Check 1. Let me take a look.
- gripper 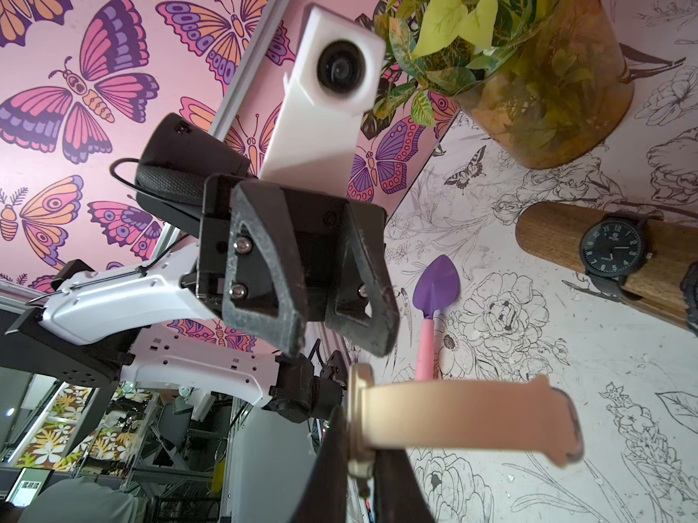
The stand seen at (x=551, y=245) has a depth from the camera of 25.6 centimetres.
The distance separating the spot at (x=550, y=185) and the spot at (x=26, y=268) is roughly 96.3 centimetres.
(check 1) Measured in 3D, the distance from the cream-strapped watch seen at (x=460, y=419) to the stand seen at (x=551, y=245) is 24.7 centimetres.
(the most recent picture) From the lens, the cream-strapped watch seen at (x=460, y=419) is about 6.9 centimetres away.
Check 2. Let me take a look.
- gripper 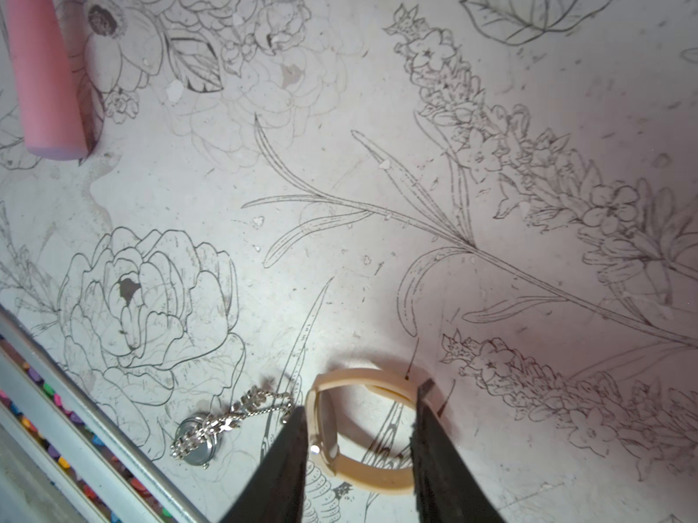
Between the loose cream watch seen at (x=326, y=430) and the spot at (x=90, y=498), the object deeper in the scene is the spot at (x=90, y=498).
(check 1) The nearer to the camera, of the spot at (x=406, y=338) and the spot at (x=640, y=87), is the spot at (x=640, y=87).
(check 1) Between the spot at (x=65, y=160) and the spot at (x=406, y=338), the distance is 69.4 centimetres.
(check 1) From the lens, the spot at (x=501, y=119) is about 33.7 centimetres away.
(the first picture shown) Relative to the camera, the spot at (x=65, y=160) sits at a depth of 56.7 centimetres.
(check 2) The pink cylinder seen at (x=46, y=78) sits 16.6 centimetres from the camera.
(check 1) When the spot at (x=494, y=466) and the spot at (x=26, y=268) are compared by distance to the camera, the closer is the spot at (x=494, y=466).
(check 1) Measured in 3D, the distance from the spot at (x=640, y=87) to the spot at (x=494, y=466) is 42.3 centimetres.
